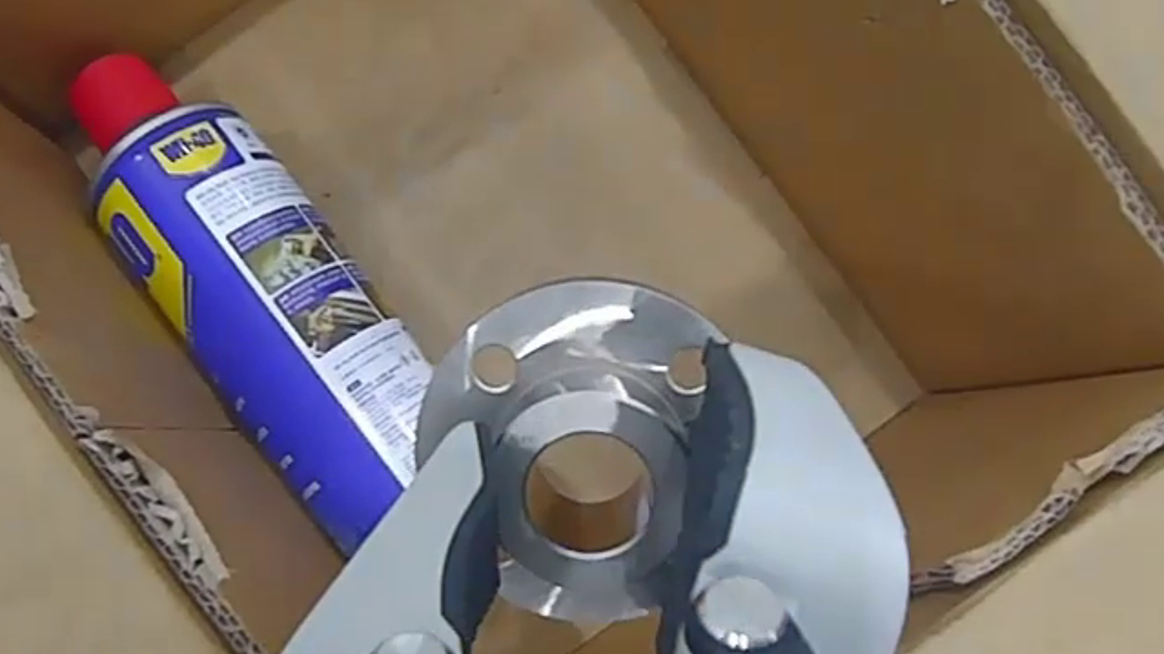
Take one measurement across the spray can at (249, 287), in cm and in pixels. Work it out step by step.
True span ≈ 6.1 cm
Edges: (182, 337), (330, 228)
Span in the image = √((330 − 182)² + (337 − 228)²) = 184 px
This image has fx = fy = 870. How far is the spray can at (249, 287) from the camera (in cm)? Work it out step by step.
Distance = focal length × true span / span in the image = 870 × 6.1 / 184 = 28.8 cm
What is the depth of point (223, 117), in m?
0.288
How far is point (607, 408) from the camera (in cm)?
13.0
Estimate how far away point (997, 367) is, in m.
0.292
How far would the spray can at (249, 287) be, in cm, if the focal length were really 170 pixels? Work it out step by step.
Distance = focal length × true span / span in the image = 170 × 6.1 / 184 = 5.6 cm
